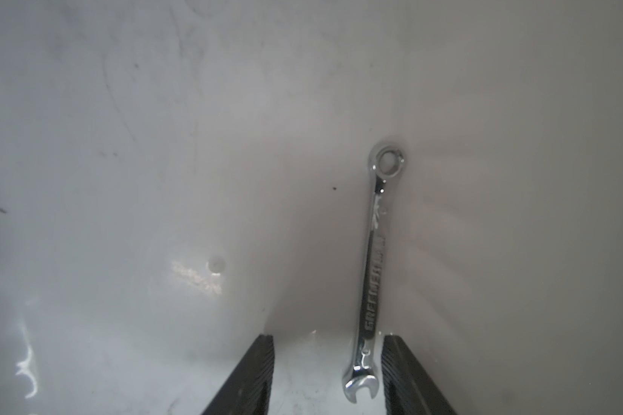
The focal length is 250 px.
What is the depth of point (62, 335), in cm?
9.0
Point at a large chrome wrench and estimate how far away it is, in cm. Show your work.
Location: (387, 161)
Edges: (360, 388), (389, 142)
Size in pixels = √((389 - 360)² + (388 - 142)²) = 248 px
Real size ≈ 9.6 cm
Distance = focal length · real size / size in pixels = 250 · 9.6 / 248 = 9.7 cm
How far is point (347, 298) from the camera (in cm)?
10.1
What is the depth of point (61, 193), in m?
0.08
